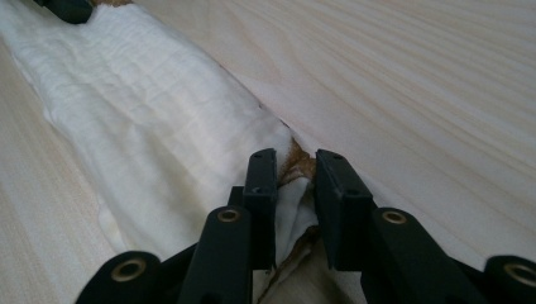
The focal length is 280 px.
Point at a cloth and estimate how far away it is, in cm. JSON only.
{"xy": [164, 126], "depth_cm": 11.1}
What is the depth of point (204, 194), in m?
0.088
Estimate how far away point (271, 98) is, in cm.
13.7
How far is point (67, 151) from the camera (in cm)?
13.7
